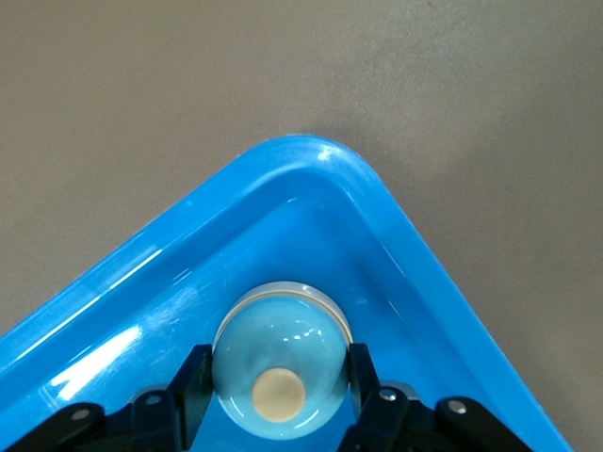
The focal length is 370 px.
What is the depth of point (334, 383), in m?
0.140
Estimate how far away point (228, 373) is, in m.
0.140
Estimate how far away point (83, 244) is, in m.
0.176
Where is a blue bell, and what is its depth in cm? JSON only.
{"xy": [279, 344], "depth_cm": 13.7}
